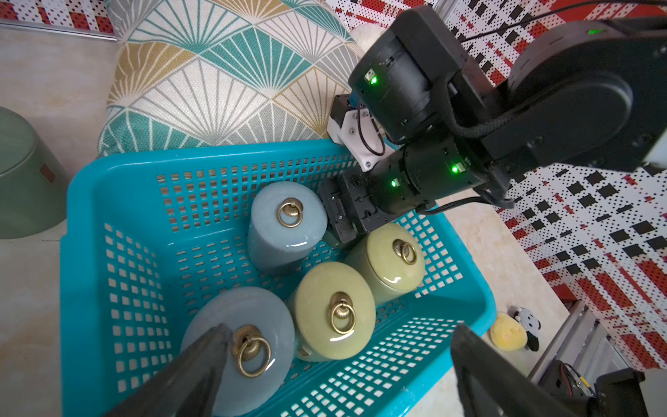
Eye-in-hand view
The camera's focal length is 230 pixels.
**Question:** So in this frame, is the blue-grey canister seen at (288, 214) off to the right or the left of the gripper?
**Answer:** left

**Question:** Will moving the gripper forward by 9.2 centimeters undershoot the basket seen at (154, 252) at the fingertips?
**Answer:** yes

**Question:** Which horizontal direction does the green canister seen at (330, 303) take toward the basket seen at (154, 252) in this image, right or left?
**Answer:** left

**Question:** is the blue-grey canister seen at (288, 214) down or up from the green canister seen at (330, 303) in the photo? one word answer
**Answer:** up

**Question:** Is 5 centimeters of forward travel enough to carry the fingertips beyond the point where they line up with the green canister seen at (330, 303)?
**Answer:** no

